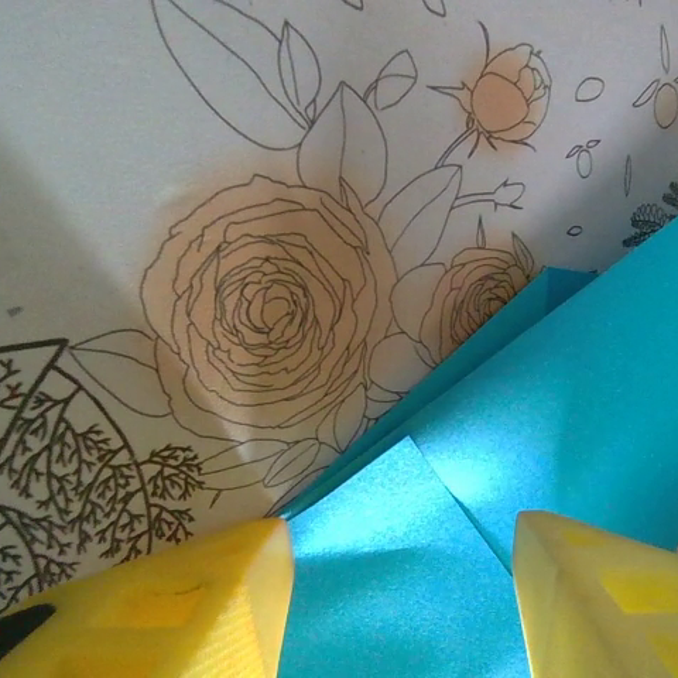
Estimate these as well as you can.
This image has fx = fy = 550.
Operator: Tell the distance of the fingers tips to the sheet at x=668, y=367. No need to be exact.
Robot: I'd put it at 3 in.
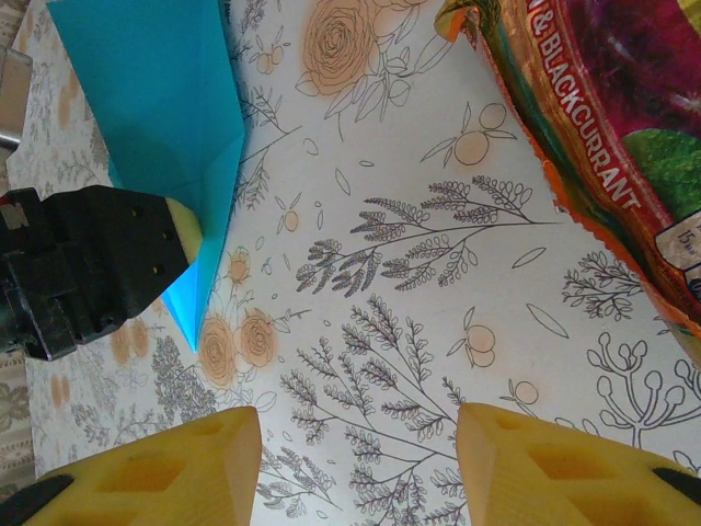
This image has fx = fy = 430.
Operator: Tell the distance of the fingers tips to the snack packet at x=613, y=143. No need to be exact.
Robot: I'd put it at 3 in.
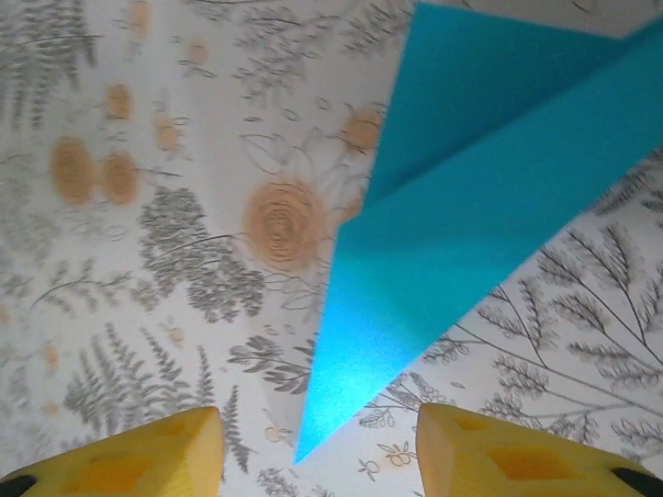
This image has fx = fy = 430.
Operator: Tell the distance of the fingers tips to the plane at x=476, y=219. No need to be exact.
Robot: I'd put it at 3 in.
